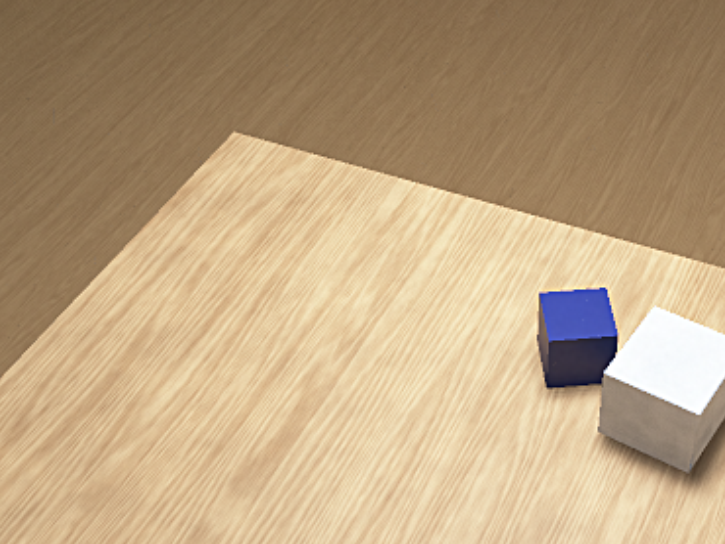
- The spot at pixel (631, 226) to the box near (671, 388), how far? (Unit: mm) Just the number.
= 1367
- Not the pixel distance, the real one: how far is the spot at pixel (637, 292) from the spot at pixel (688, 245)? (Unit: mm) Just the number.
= 1161
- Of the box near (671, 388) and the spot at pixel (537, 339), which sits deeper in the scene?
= spot at pixel (537, 339)
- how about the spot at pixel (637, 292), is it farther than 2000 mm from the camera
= no
